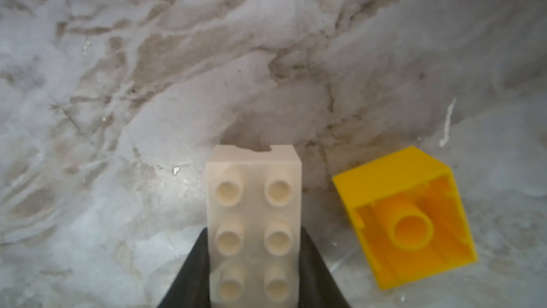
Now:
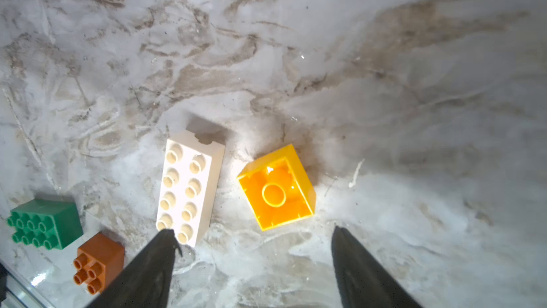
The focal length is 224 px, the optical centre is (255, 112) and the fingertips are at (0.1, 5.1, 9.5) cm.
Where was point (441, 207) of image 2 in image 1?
out of view
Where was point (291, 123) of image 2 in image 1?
[340, 80]
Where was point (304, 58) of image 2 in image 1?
out of view
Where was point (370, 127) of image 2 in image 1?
[458, 49]
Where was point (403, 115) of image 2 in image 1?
[500, 17]
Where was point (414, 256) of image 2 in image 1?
[542, 211]
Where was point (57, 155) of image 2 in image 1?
out of view
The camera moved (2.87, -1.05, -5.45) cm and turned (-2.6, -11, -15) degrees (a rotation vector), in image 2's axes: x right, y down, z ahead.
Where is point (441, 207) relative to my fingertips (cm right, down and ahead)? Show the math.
Same point in image 1: out of view, so can't triangulate
Depth ≈ 11.5 cm
Right of the camera ≈ 9.6 cm
Down from the camera ≈ 4.5 cm
Offset = (right, down, depth) − fingertips = (9.6, 4.5, 11.5) − (0.1, 5.1, 9.5) = (9.5, -0.6, 2.0) cm
If I closed now, would that point be between the fingertips? no
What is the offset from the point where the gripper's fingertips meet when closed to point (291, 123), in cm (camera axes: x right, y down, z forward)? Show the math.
Same point in image 1: (340, 80)
Lens distortion: small
Without the rotation = (340, 80) rotated by (2.6, 11, 15) degrees = (402, 98)
Shift in x = 402 − 291 = 111 px
Pixels from centre = 402 − 255 = 147 px
Depth = (focal length × move right − pixels from centre × move ahead) / shift = (224 × 2.87 − 147 × (-5.45)) / 111 = (642.88 − (-801.15)) / 111 = 1444.03 / 111 = 13.0 cm
Right of the camera = (x − centre x) × depth / focal length = (291 − 255) × 13.0 / 224 = 2.1 cm
Down from the camera = (y − centre y) × depth / focal length = (123 − 112) × 13.0 / 224 = 0.6 cm
Offset = (right, down, depth) − fingertips = (2.1, 0.6, 13.0) − (0.1, 5.1, 9.5) = (2.0, -4.5, 3.5) cm
If I closed now, would that point be between the fingertips? no
